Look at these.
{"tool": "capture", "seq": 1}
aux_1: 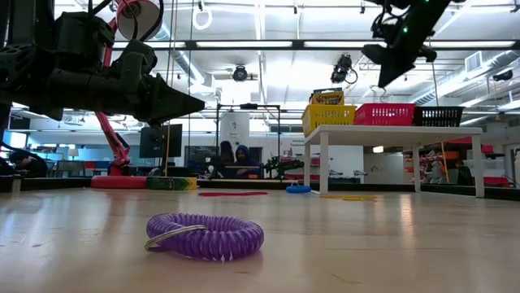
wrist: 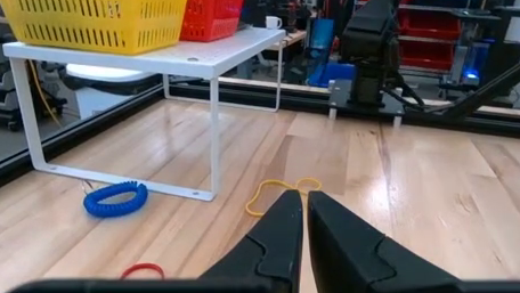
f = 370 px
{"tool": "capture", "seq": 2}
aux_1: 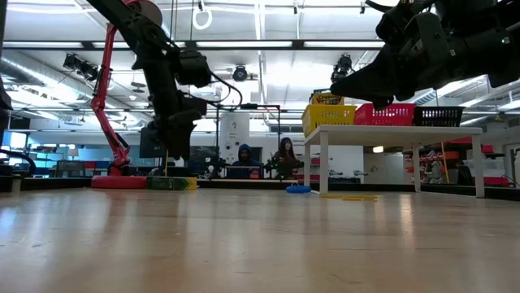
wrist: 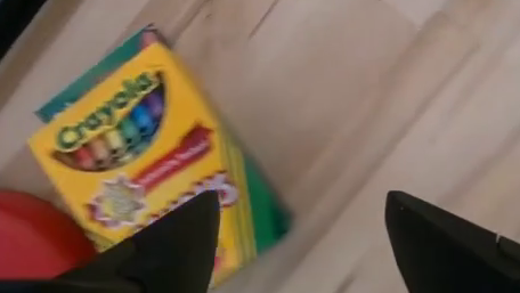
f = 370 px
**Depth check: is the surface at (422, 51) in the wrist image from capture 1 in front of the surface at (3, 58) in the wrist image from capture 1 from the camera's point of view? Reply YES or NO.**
NO.

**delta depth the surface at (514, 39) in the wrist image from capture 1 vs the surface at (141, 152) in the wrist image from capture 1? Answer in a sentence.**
The offset in depth of the surface at (514, 39) in the wrist image from capture 1 relative to the surface at (141, 152) in the wrist image from capture 1 is 292.3 cm.

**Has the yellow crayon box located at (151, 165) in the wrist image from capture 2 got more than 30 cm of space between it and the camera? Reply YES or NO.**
NO.

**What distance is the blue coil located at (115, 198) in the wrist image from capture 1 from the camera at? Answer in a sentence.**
The distance between the lens and the blue coil located at (115, 198) in the wrist image from capture 1 is 36.7 cm.

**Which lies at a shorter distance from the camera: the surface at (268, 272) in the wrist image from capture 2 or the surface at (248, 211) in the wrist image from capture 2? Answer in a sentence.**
Between the surface at (268, 272) in the wrist image from capture 2 and the surface at (248, 211) in the wrist image from capture 2, the lens is nearest to the surface at (248, 211) in the wrist image from capture 2.

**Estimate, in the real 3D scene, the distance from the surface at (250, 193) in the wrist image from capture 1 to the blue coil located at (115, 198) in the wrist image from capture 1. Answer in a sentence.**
The actual distance between the surface at (250, 193) in the wrist image from capture 1 and the blue coil located at (115, 198) in the wrist image from capture 1 is close to 13.4 cm.

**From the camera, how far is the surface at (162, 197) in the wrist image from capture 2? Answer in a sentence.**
The surface at (162, 197) in the wrist image from capture 2 is at a depth of 15.1 cm.

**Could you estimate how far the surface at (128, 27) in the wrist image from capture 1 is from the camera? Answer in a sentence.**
The surface at (128, 27) in the wrist image from capture 1 is at a depth of 31.8 cm.

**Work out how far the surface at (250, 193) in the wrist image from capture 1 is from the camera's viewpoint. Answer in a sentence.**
Relative to the camera, the surface at (250, 193) in the wrist image from capture 1 sits at a depth of 39.1 cm.

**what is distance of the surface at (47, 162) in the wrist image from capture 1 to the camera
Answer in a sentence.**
From where the picture was taken, the surface at (47, 162) in the wrist image from capture 1 is about 43.5 cm away.

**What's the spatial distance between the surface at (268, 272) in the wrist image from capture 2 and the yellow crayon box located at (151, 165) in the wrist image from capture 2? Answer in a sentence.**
The segment joining the surface at (268, 272) in the wrist image from capture 2 and the yellow crayon box located at (151, 165) in the wrist image from capture 2 has a length of 7.5 cm.

